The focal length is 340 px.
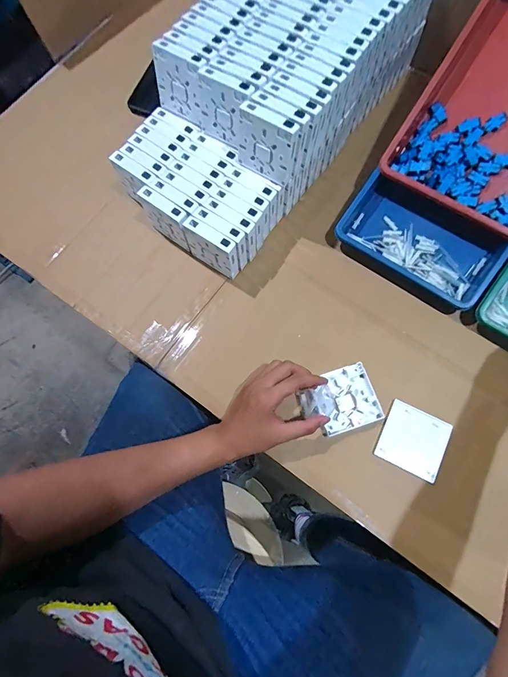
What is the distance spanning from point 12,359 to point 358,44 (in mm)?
1436

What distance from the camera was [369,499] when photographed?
47.2 centimetres

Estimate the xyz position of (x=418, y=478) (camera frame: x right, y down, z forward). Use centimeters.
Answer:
(22.7, 19.4, 47.6)

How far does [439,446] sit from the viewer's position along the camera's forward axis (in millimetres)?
483

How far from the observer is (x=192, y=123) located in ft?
1.84

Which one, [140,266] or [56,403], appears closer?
[140,266]

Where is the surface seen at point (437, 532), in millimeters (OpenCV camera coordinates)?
(244, 258, 458)

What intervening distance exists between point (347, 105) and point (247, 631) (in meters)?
0.72

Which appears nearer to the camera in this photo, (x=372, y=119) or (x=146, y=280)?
(x=146, y=280)

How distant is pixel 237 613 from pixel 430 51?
0.91 m

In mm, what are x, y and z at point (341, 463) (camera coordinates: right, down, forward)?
(122, 176, 484)

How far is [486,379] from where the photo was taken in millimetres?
509

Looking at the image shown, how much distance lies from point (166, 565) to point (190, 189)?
0.51 meters

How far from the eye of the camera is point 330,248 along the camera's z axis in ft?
1.91

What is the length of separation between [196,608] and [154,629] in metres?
0.05

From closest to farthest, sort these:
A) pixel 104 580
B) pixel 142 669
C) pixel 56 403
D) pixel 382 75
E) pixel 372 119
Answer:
pixel 142 669
pixel 104 580
pixel 382 75
pixel 372 119
pixel 56 403

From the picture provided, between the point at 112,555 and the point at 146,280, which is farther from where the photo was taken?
the point at 146,280

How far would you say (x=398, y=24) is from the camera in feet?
1.68

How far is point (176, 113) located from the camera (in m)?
0.57

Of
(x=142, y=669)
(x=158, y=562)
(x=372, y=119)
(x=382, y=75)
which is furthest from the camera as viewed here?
(x=372, y=119)

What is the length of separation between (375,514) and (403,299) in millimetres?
329

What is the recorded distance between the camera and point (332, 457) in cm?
48.6

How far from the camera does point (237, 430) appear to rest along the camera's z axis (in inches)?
17.40
